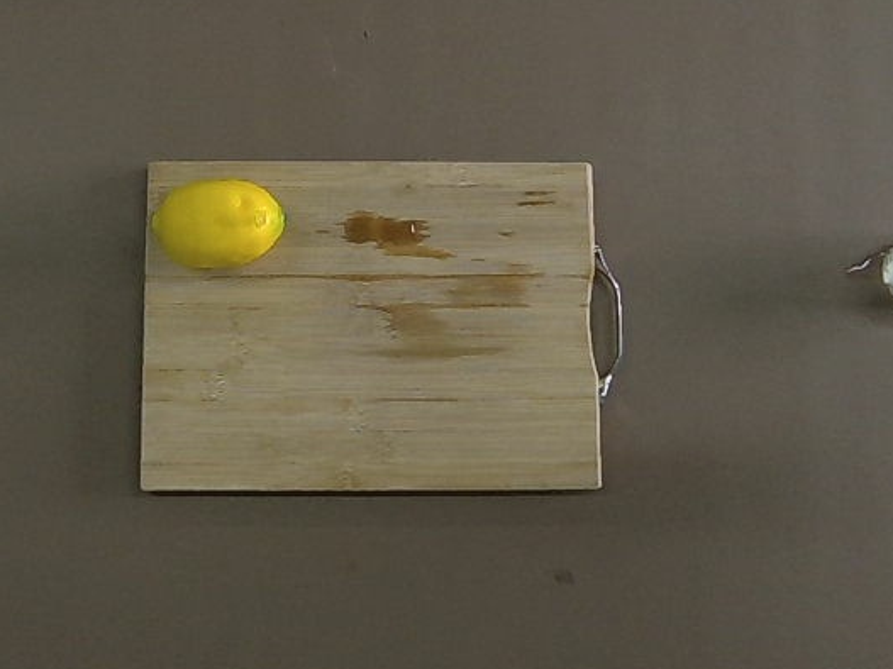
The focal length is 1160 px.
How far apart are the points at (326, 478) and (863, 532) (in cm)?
39.7
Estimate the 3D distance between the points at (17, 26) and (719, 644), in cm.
70.2
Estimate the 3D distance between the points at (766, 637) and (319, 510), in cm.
34.0
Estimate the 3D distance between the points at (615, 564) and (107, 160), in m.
0.487
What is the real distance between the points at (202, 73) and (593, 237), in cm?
32.6
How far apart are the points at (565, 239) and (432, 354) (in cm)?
13.1
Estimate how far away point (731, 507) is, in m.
0.859
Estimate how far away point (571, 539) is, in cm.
85.4
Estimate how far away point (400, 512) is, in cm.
85.2
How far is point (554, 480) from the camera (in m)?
0.848
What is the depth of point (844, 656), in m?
0.846
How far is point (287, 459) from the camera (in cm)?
84.3
